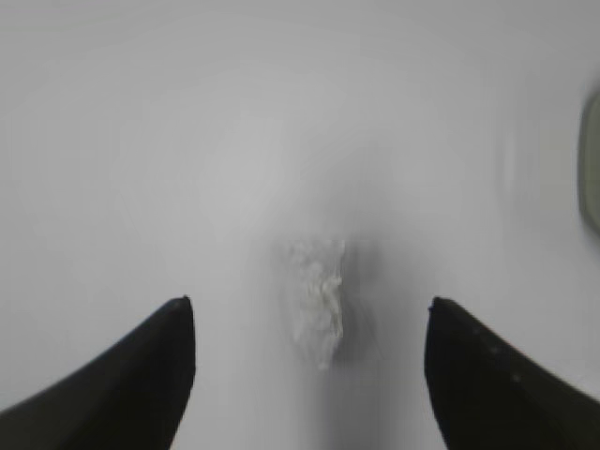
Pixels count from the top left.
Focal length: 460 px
viewer distance to the crumpled white tissue at <318, 300>: 35 cm.
the point at <428, 144> camera range: 36 cm.
the point at <405, 340> z distance from camera: 36 cm.
camera depth of the point at <270, 283>: 36 cm.
nearer the camera, the point at <255, 217> or the point at <442, 393>: The point at <442, 393>.
sensor-to-point at <181, 357> distance: 11 cm.
distance from the point at <255, 217> to the crumpled white tissue at <318, 300>: 8 cm.
the point at <14, 210> distance from viewpoint: 36 cm.
